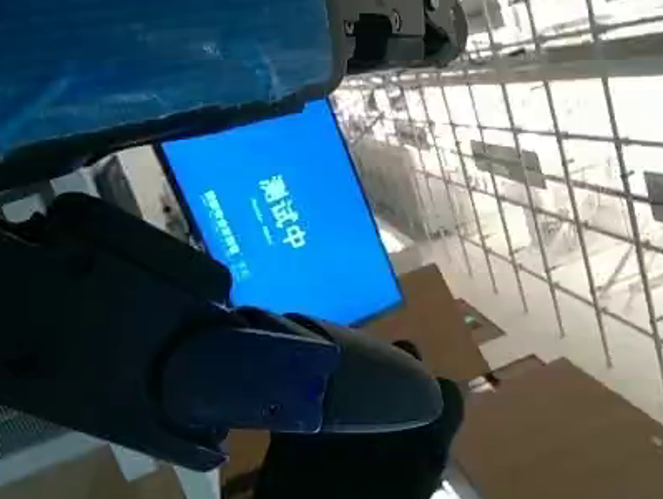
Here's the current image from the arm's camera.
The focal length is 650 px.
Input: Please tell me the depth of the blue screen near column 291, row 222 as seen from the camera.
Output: 4.1 feet
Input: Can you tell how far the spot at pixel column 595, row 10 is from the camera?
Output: 11.7 feet
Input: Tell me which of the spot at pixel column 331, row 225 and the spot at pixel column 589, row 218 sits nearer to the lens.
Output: the spot at pixel column 331, row 225
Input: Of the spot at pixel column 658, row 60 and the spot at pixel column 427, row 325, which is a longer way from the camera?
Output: the spot at pixel column 427, row 325
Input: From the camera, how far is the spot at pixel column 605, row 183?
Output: 13.7 feet
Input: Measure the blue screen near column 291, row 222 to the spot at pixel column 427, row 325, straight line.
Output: 8.5 feet
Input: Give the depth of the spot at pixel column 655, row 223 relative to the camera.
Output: 12.6 feet
